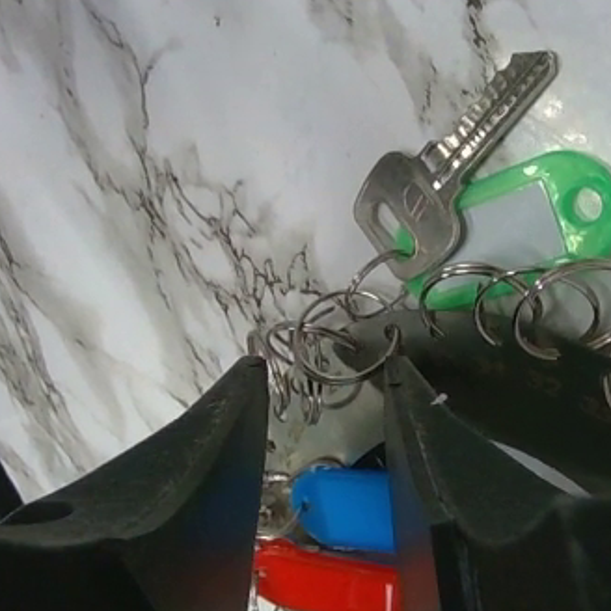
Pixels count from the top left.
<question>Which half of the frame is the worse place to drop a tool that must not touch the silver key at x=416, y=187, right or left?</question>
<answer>Right</answer>
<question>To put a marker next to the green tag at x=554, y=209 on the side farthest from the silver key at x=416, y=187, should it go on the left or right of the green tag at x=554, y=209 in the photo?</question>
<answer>Right</answer>
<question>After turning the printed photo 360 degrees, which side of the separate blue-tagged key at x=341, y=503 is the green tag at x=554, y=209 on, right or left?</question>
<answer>Right</answer>
